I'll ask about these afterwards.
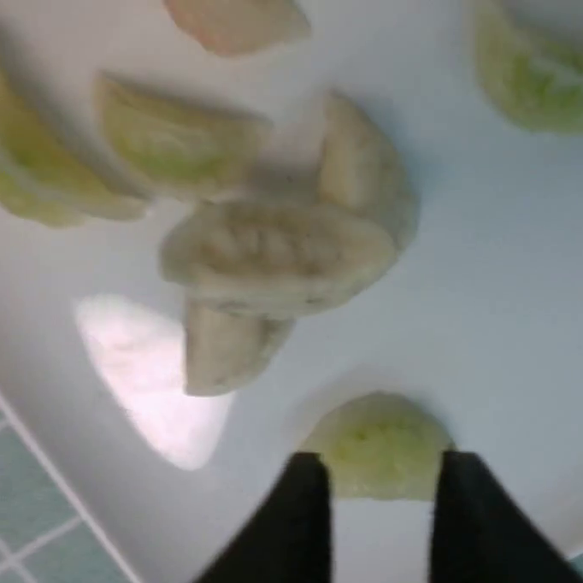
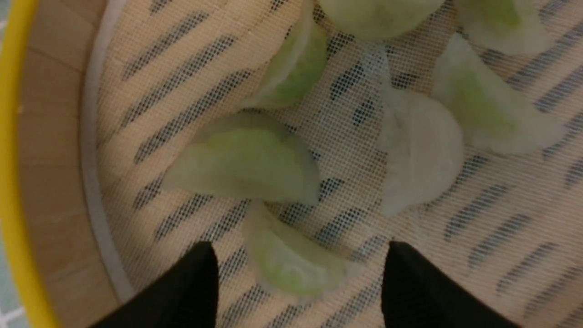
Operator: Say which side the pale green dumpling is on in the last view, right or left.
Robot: right
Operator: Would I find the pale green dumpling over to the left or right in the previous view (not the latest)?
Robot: right
